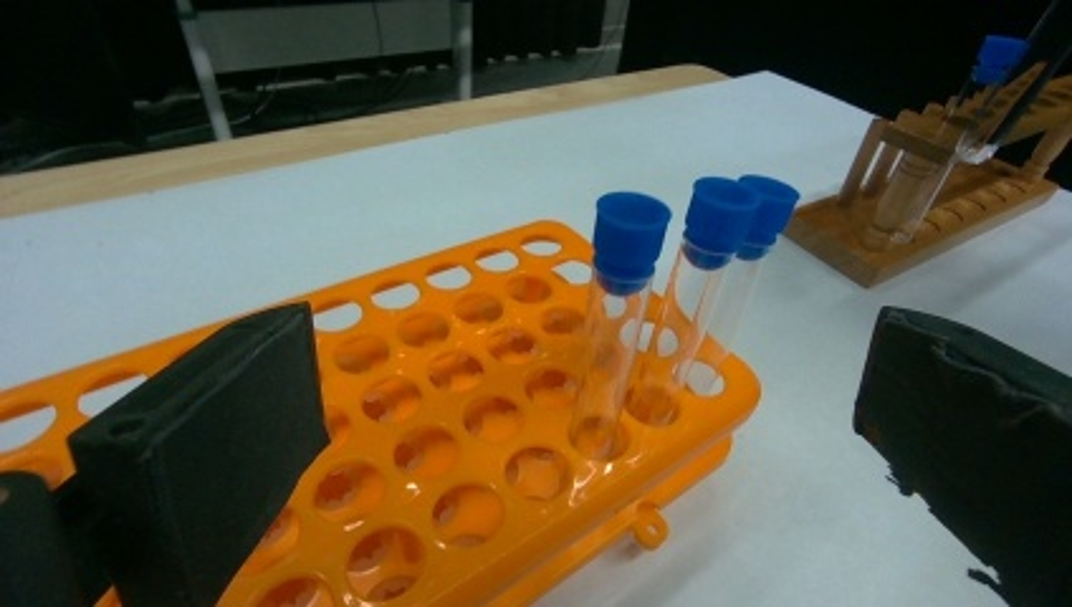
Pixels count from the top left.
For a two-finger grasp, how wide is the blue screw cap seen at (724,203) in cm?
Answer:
Approx. 1.5 centimetres
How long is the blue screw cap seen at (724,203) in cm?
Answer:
Approx. 2.2 centimetres
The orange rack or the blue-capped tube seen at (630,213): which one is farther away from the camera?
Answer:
The orange rack
